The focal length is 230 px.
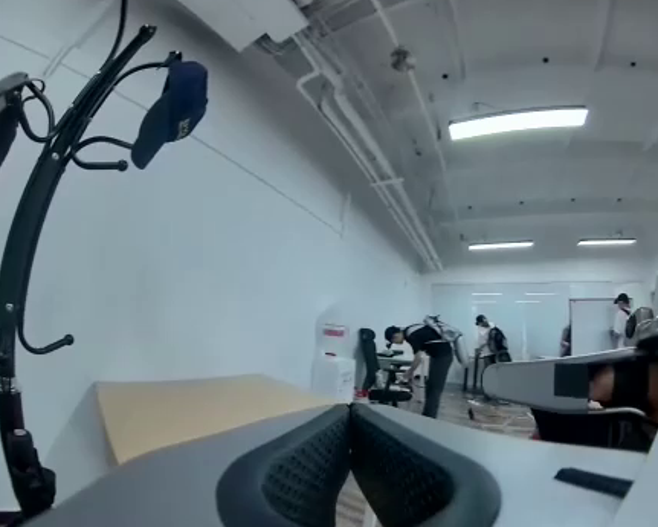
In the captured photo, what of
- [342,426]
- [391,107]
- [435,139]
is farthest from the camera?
[391,107]

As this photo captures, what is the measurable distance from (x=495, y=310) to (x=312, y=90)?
4.342 metres

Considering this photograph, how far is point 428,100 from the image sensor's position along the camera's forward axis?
2219 mm

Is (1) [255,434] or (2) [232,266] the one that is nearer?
(1) [255,434]

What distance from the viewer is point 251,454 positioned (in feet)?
0.188

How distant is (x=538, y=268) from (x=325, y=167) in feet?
13.664

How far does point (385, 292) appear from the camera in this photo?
3.185 metres

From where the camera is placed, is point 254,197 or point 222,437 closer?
point 222,437

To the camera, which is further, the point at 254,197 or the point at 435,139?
the point at 435,139

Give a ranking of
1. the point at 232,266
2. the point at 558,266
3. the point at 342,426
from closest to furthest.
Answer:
1. the point at 342,426
2. the point at 232,266
3. the point at 558,266

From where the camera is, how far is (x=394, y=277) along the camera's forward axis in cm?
346.6

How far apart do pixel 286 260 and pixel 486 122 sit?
226.6cm

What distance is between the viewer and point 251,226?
1.659m

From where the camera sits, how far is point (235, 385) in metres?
1.212

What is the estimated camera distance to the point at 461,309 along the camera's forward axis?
3965 millimetres

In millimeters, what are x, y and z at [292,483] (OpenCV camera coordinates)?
(-14, 74, 59)

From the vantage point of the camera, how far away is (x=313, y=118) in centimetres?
231.8

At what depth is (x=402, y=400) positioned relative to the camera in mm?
2122

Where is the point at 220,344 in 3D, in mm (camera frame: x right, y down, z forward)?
(-695, 498, 1355)

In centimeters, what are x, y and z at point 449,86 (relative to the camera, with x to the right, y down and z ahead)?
(122.5, -193.6, 200.3)

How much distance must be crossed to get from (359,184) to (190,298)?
2414mm

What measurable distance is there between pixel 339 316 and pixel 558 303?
3.940 meters

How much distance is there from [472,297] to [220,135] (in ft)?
14.889
